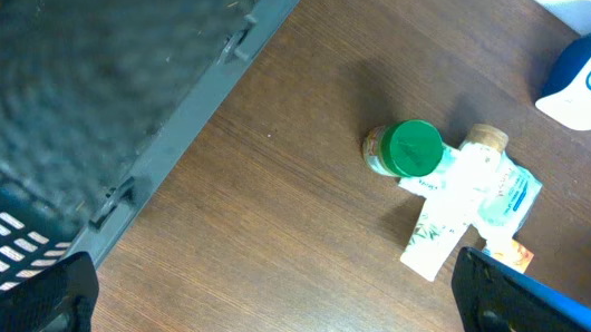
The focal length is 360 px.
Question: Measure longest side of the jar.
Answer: 95 millimetres.

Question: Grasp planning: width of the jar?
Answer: 60 millimetres.

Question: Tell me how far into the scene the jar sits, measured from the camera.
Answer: 406 millimetres.

